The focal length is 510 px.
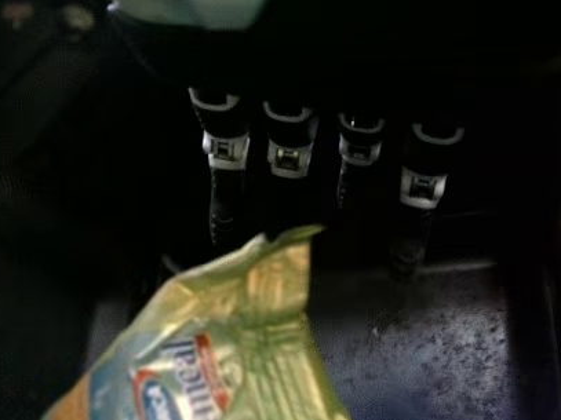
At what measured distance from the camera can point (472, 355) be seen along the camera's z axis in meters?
0.32

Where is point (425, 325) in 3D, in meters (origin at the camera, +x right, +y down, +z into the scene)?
(0.099, 0.080, 0.339)

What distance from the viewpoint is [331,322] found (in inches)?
14.36

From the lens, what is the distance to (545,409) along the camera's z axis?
275 millimetres

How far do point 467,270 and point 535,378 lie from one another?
90 mm

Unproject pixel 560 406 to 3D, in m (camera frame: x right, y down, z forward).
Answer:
(0.166, 0.119, 0.266)

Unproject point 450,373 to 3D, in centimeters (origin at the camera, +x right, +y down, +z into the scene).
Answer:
(11.1, 10.9, 31.7)

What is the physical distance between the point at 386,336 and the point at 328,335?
0.04 meters

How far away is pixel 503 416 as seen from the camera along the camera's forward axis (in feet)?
0.95

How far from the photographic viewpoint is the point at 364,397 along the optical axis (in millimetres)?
331

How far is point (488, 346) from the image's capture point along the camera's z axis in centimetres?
31.6

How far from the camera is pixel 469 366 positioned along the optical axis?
0.32 m

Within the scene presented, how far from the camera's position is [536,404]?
281mm

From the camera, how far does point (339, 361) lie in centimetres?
34.9
